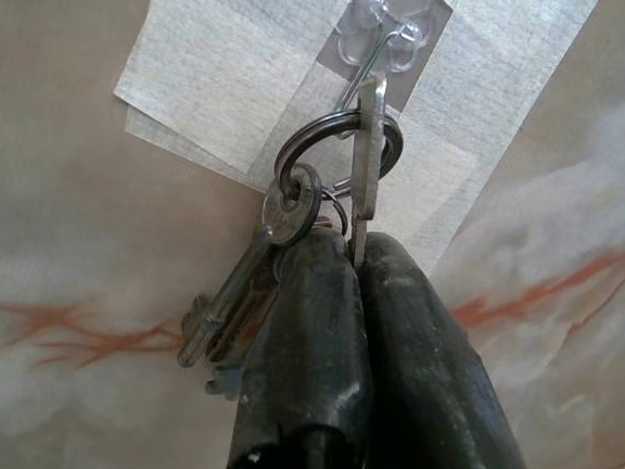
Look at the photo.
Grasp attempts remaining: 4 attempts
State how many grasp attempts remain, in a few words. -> 4 attempts remain.
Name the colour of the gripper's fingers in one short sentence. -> The gripper's fingers are black.
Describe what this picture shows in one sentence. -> A dark two-fingered gripper is closed around or beside a key on a metal ring with other keys, near a clear hook fixed over pale tape on a beige, marble-like surface with reddish veins.
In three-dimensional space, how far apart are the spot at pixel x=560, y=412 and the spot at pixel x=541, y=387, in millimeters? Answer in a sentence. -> I'd say 26 millimetres.
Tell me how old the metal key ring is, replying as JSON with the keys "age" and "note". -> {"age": null, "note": "The age of the key ring can't be told from a photo."}
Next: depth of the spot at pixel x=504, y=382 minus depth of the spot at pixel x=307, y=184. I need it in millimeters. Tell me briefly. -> Looks like 73 millimetres.
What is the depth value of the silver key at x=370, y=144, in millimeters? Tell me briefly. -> Somewhere near 92 millimetres.
